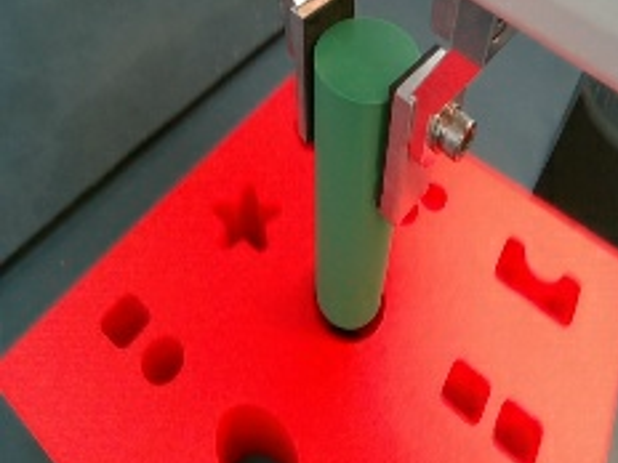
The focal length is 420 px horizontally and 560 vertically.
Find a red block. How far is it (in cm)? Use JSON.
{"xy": [467, 435], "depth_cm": 17.6}
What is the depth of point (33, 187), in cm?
26.0
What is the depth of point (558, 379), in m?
0.192
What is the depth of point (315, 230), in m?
0.165
